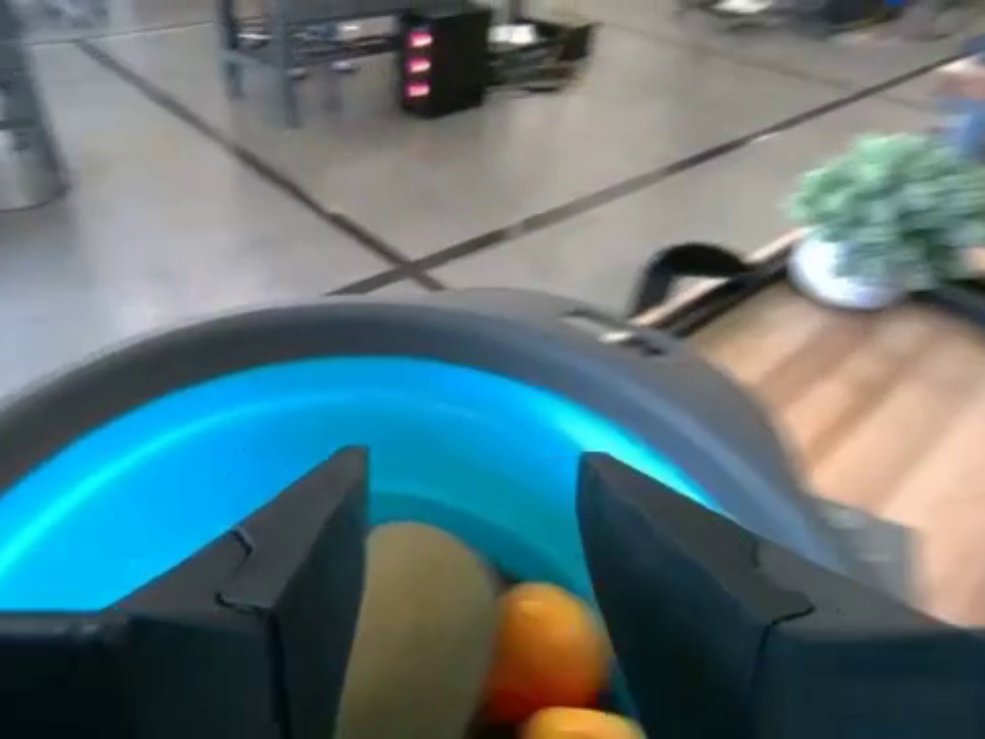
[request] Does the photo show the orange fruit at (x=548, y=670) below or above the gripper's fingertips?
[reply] below
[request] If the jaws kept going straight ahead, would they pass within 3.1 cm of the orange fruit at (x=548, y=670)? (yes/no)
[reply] no
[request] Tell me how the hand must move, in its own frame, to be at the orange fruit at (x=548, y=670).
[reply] right: 2.3 cm, then down: 7.0 cm, then forward: 3.3 cm
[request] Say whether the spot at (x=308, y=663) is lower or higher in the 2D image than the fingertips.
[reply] lower
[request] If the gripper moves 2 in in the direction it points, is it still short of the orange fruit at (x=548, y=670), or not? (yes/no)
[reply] no
